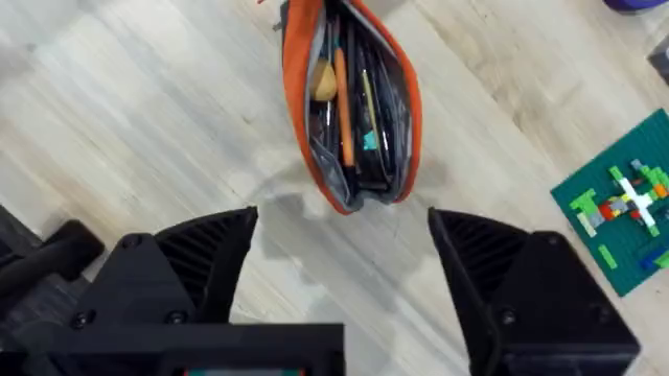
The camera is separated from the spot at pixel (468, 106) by 42.1 cm.
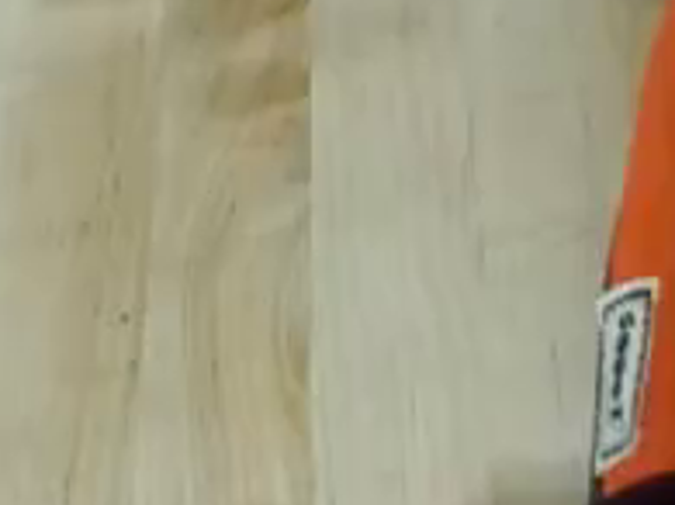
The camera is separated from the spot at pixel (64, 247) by 36.6 cm.
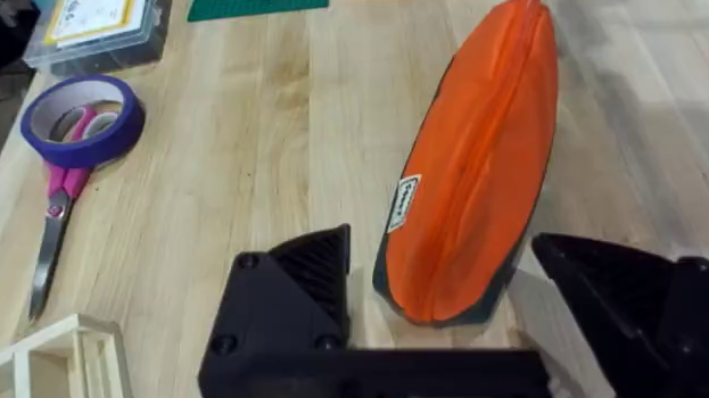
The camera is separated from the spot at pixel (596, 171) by 29.7 cm.
